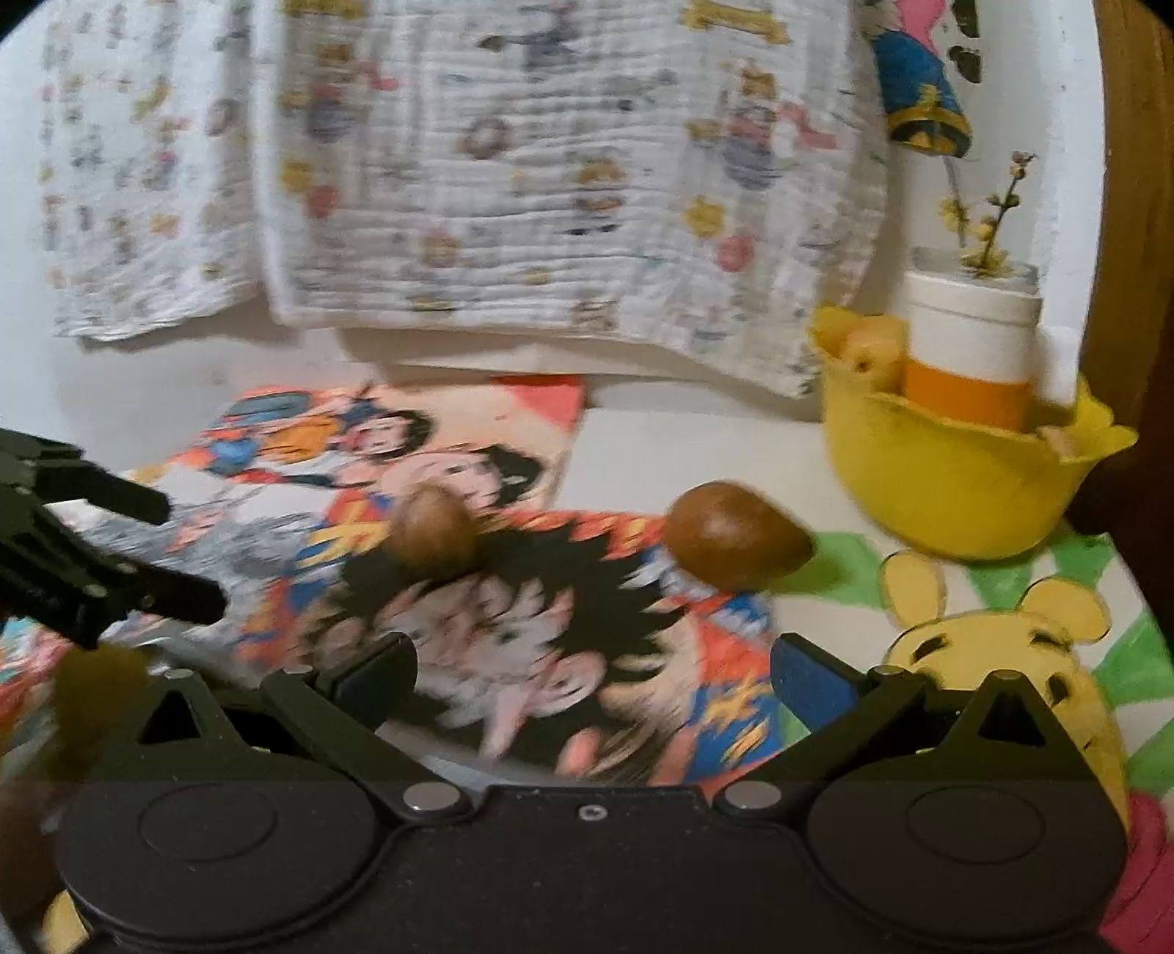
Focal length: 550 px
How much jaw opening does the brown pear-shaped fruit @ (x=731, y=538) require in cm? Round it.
6 centimetres
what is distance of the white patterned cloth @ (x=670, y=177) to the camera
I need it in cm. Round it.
31 centimetres
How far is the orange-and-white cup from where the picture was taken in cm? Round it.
22 centimetres
